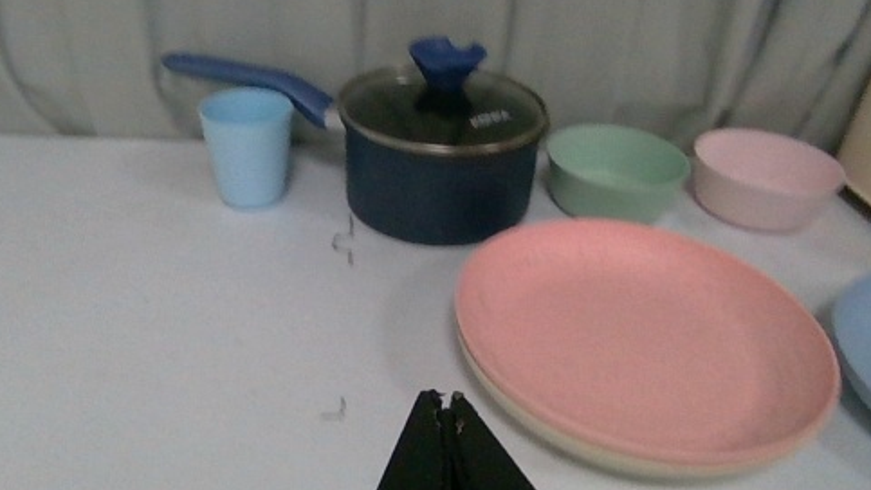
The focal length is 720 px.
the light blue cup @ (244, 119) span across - 6.6 cm.
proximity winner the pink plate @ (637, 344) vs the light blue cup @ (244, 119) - The pink plate.
